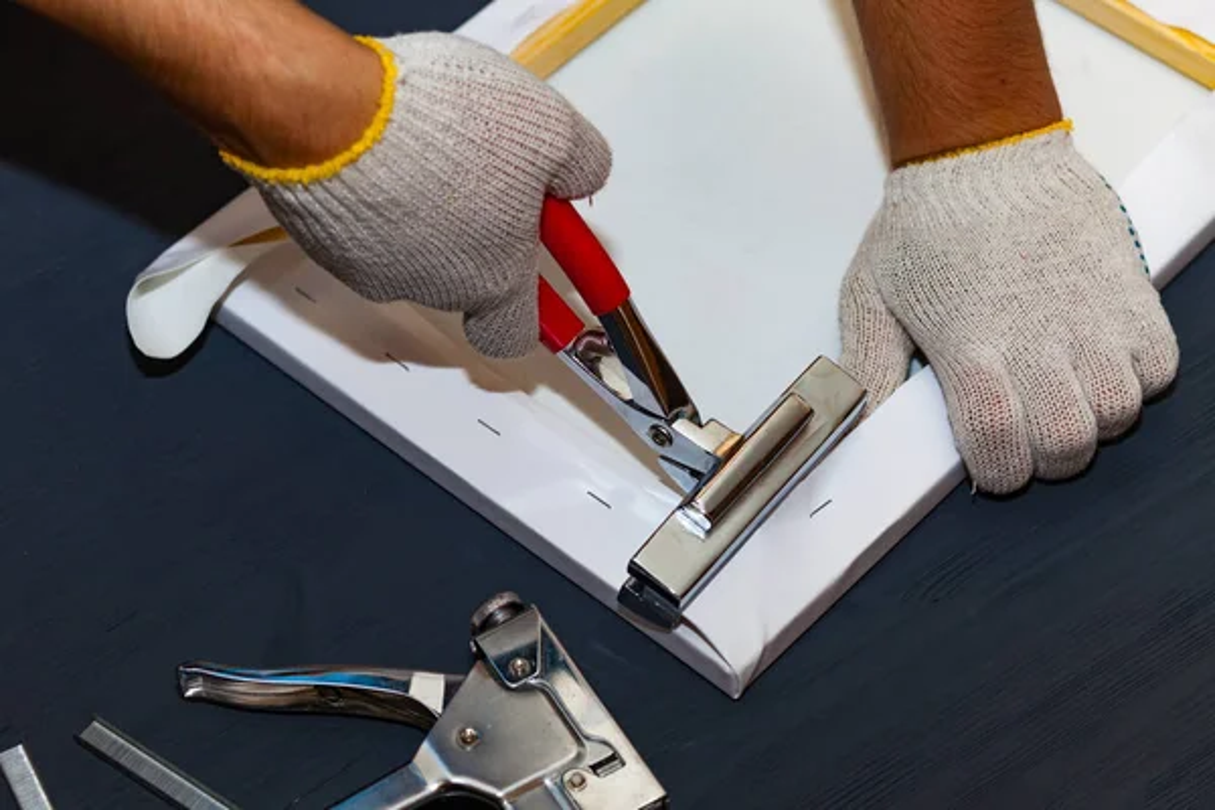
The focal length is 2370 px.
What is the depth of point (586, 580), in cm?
93.1
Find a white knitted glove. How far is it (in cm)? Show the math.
Location: (444, 187)
Edges: (318, 264), (574, 110)
Size in pixels = sqrt((574 - 318)^2 + (264 - 110)^2) = 299 px
Actual size: about 10.7 cm
Distance from the camera = focal length * actual size / size in pixels = 2370 * 10.7 / 299 = 84.8 cm
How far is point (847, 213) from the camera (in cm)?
100.3
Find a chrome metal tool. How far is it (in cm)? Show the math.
Location: (679, 426)
Edges: (545, 203), (752, 531)
Size in pixels = sqrt((752 - 545)^2 + (531 - 203)^2) = 388 px
Actual size: about 14.7 cm
Distance from the camera = focal length * actual size / size in pixels = 2370 * 14.7 / 388 = 89.8 cm
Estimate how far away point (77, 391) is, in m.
1.01
